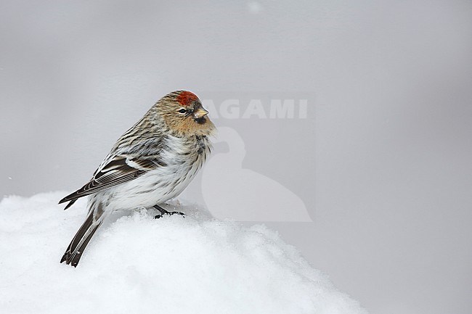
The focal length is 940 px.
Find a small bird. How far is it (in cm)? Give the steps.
Position in the image: (146, 164)
Edge pixels: (60, 262), (202, 106)
Span in the image = √((202 − 60)² + (262 − 106)²) = 211 px
Physical span ≈ 12.0 cm
Distance from the camera = focal length × physical span ÷ span in the image = 940 × 12.0 ÷ 211 = 53.5 cm
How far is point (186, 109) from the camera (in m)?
0.56
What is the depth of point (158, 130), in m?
0.56
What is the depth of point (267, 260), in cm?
50.7
